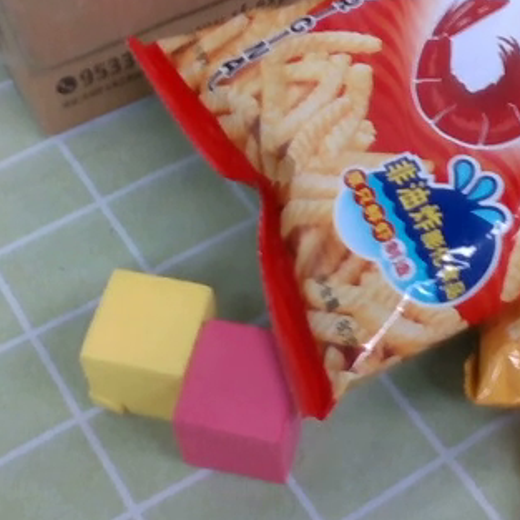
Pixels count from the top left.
Query: In a left-right flipped copy of this picture, which side would the pink block at (x=236, y=421) be on relative to the yellow cube at (x=147, y=321), left or right?
Result: left
Query: If the picture were rotated 90 degrees to the right, would the pink block at (x=236, y=421) sit above or below the yellow cube at (x=147, y=321)?
Result: below
Query: If the picture were flipped upside down, would the yellow cube at (x=147, y=321) be above the pink block at (x=236, y=421)?
Result: no
